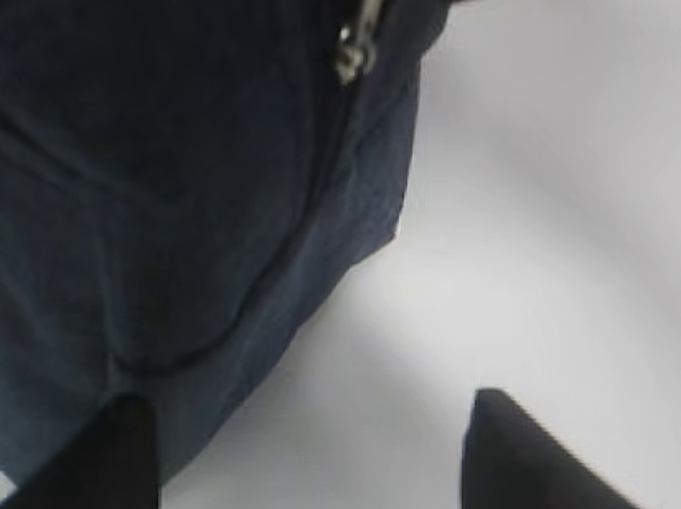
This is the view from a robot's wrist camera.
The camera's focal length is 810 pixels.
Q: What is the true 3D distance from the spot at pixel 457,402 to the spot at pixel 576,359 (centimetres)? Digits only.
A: 3.5
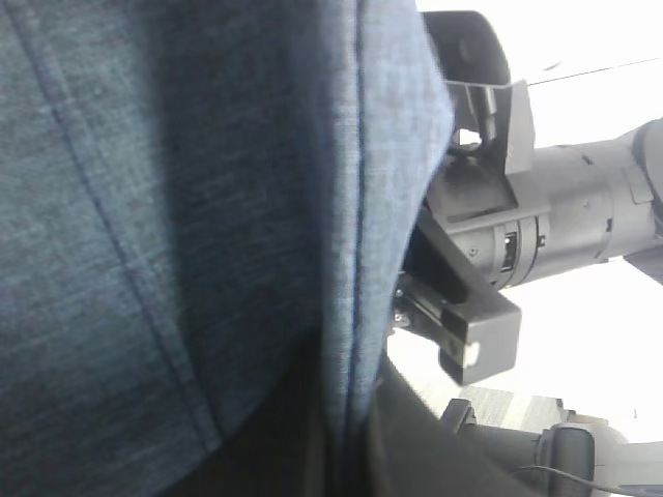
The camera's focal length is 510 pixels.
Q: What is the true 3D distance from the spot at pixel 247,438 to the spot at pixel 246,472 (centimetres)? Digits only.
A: 0.9
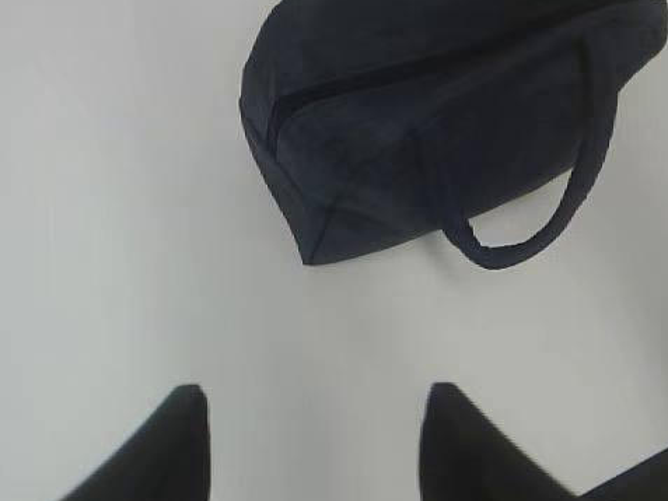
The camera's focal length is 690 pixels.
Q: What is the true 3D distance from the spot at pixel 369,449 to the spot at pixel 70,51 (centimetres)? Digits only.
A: 36.8
